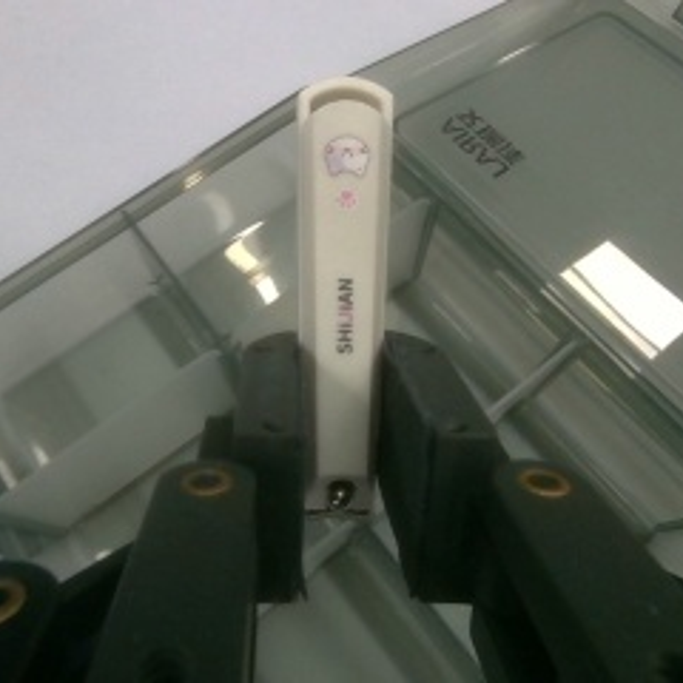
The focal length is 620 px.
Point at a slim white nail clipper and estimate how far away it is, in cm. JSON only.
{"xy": [345, 106], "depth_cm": 7.9}
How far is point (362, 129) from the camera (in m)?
0.080
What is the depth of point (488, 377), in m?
0.177
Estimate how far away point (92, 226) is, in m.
0.160
